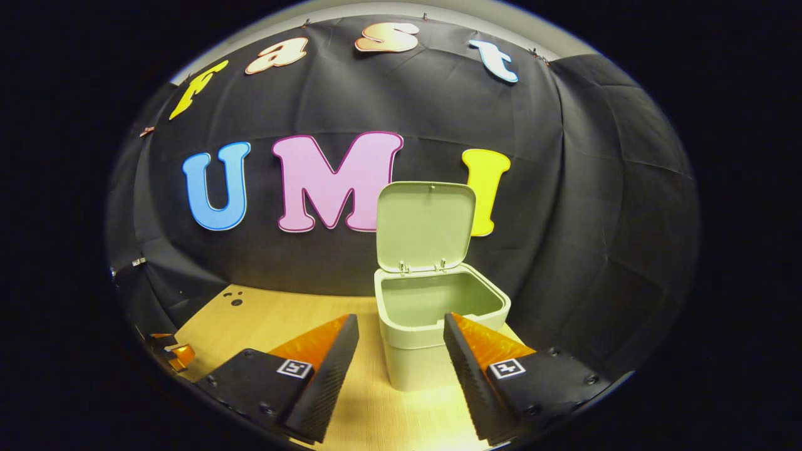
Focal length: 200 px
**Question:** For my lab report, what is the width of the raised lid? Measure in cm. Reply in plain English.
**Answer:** 18.7 centimetres or so.

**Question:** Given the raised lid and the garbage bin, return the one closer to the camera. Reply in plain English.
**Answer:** The garbage bin is closest.

